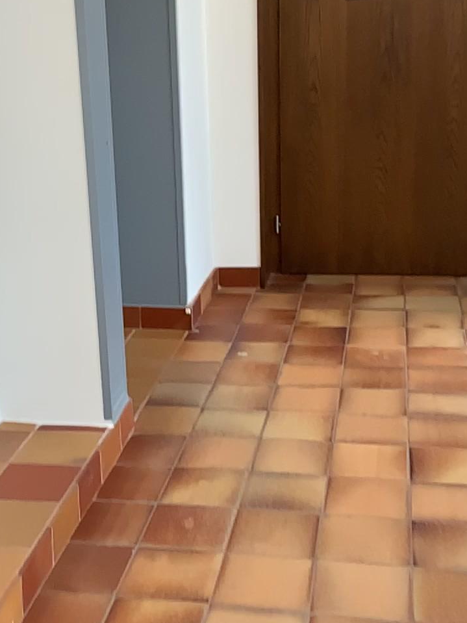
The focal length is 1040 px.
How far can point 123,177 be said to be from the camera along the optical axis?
15.0 ft

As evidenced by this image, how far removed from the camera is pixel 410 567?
9.22 ft

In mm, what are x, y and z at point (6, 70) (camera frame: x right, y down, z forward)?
(-698, -742, 3131)

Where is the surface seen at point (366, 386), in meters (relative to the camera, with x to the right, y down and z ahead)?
(0.51, 0.29, 4.07)

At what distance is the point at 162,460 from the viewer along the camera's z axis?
348 centimetres

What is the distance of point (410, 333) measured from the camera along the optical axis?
4.68 meters

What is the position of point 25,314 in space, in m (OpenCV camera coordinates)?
(-0.69, 0.01, 3.40)

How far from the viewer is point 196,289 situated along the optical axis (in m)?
4.93

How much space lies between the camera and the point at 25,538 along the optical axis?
2.74 m

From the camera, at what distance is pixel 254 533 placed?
9.83 ft

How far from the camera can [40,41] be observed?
10.2ft

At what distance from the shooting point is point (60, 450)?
337cm
